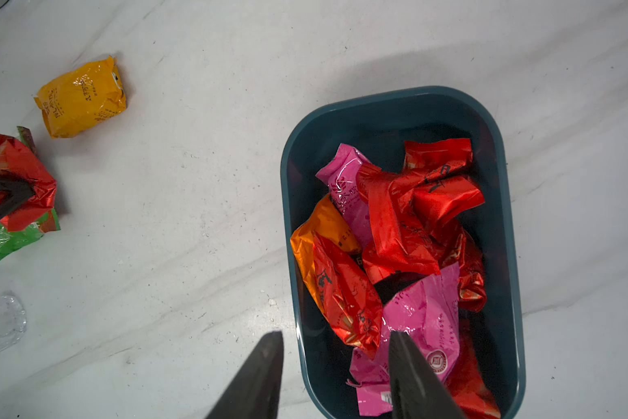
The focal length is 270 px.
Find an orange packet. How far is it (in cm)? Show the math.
Location: (84, 97)
Edges: (42, 117), (120, 81)
Apparent size = sqrt((120 - 42)^2 + (117 - 81)^2) = 86 px
Real size: about 9.6 cm
Depth = focal length * real size / apparent size = 270 * 9.6 / 86 = 30.1 cm
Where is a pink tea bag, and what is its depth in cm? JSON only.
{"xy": [420, 312], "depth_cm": 19.0}
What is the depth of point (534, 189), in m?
0.238
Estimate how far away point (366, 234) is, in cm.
22.8
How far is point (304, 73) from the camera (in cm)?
27.7
